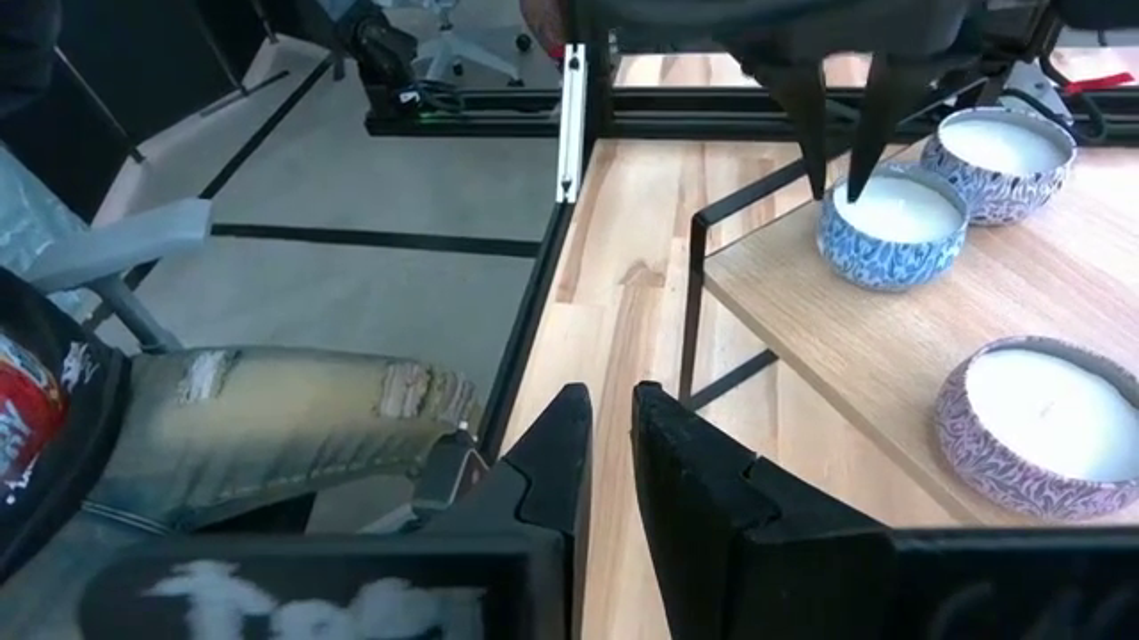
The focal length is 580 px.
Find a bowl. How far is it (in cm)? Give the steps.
Location: (999, 150)
Edges: (963, 110), (1043, 205)
Size in pixels = sqrt((1043 - 963)**2 + (205 - 110)**2) = 124 px
True size ~ 6.1 cm
Distance = focal length * true size / size in pixels = 580 * 6.1 / 124 = 28.5 cm
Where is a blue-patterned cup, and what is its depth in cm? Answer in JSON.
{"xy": [892, 237], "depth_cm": 24.9}
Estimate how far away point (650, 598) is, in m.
0.335
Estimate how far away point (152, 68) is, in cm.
232.4
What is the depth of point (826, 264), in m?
0.290
